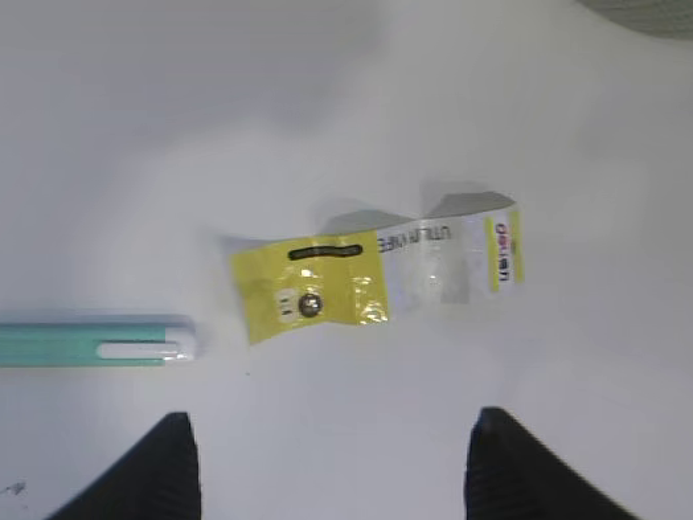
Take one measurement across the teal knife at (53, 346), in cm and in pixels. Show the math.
Real size ≈ 1.6 cm
Endpoints: (53, 324), (53, 365)
Size in pixels = 365 - 324 = 41 px
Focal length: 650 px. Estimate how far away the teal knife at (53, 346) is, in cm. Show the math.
Depth = focal length * real size / size in pixels = 650 * 1.6 / 41 = 25.4 cm
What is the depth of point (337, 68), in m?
0.270
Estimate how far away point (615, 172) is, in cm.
31.4
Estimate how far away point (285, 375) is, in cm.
28.5
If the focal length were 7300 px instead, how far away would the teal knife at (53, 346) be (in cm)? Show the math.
Depth = focal length * real size / size in pixels = 7300 * 1.6 / 41 = 284.9 cm
